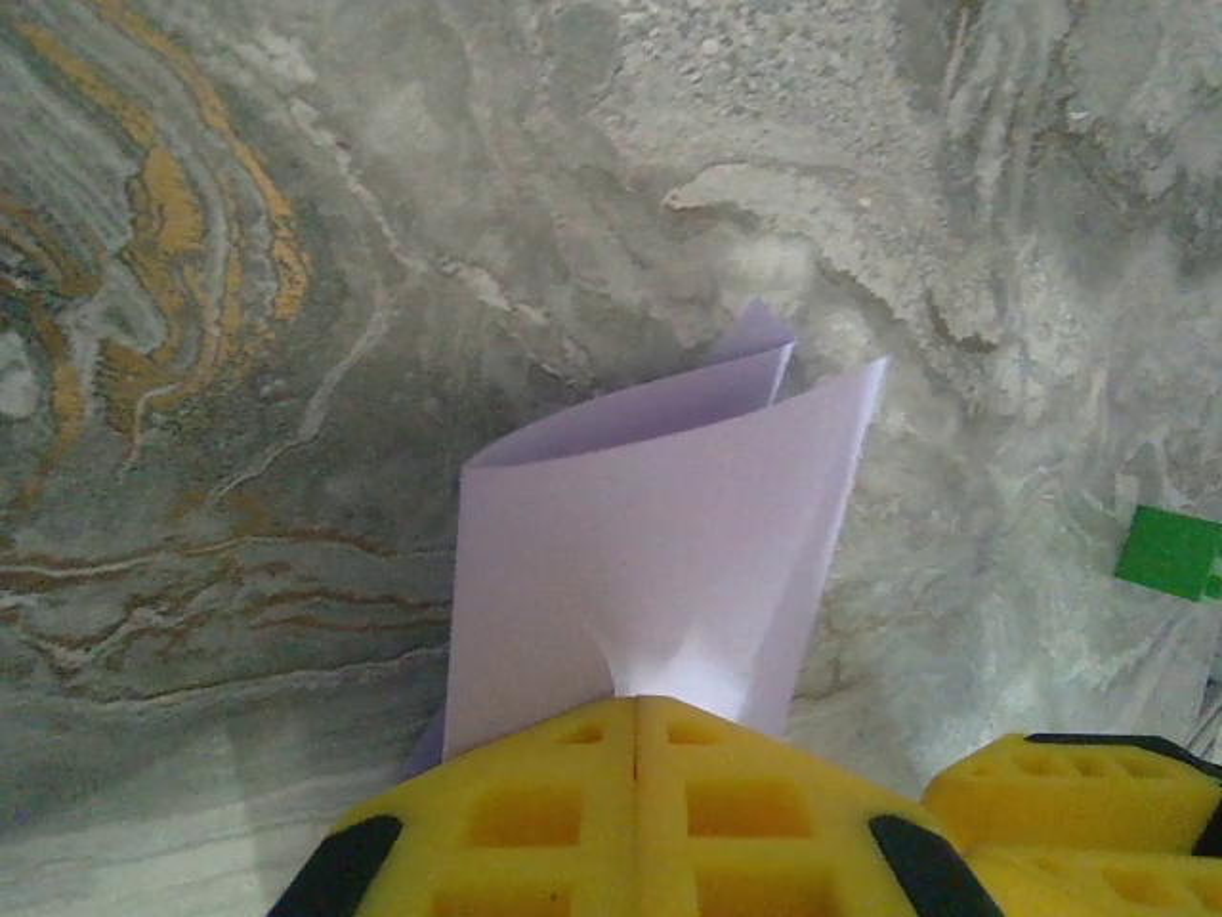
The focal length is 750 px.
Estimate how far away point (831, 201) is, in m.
0.139
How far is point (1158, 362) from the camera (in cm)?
27.5
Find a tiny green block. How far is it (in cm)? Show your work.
Location: (1169, 551)
Endpoints: (1166, 593), (1183, 515)
Span in pixels = √((1183 − 1166)² + (593 − 515)²) = 80 px
Real span ≈ 3.1 cm
Distance from the camera = focal length × real span / span in pixels = 750 × 3.1 / 80 = 29.1 cm
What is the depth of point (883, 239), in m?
0.152
